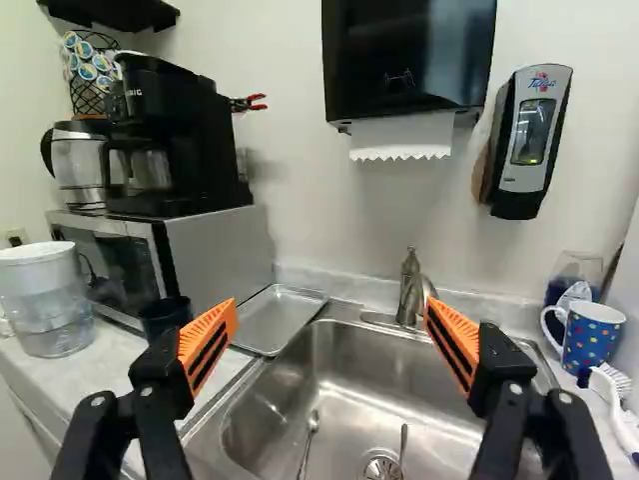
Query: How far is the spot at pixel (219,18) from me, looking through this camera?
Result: Around 75.5 centimeters
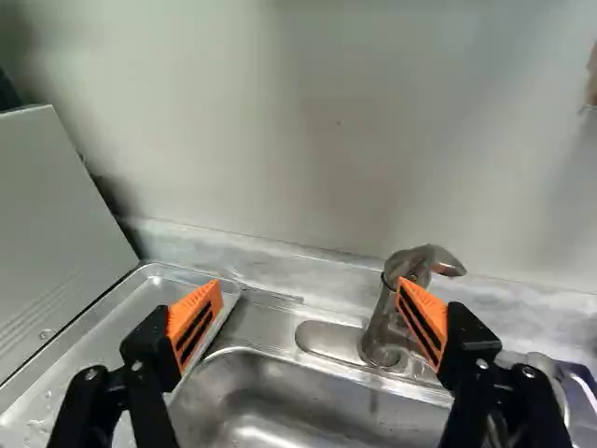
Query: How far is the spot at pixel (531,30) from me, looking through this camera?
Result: Around 18.6 centimeters
